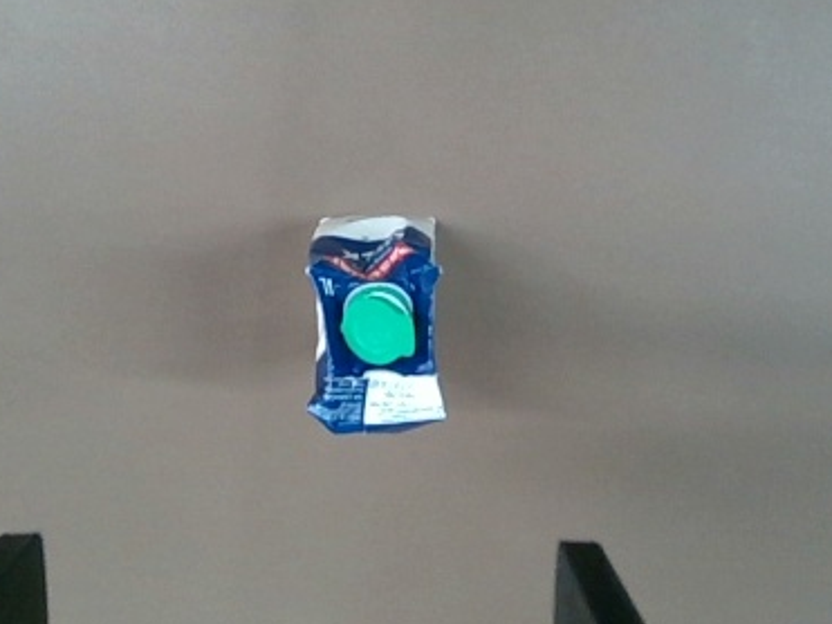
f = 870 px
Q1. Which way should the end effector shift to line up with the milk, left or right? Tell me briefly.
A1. Right, judging by the image.

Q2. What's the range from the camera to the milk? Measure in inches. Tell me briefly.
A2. Approximately 15.3 in.

